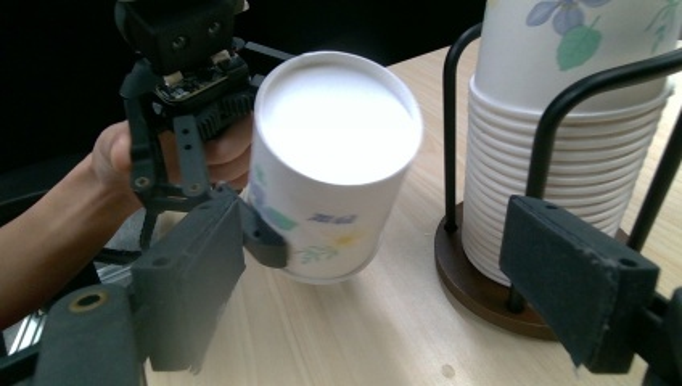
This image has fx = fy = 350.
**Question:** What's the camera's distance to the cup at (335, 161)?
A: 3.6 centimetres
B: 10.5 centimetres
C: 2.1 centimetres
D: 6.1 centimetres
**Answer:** B

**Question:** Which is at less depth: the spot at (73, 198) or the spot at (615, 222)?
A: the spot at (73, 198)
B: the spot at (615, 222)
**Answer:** B

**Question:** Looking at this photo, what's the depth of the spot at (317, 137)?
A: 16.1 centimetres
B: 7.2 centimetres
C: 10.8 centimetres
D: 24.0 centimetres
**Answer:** C

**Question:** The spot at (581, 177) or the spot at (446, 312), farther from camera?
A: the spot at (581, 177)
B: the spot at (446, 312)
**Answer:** B

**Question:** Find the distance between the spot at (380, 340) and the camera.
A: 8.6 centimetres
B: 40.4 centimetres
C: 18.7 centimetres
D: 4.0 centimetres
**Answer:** C

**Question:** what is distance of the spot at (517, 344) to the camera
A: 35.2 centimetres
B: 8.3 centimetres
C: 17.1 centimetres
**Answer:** C

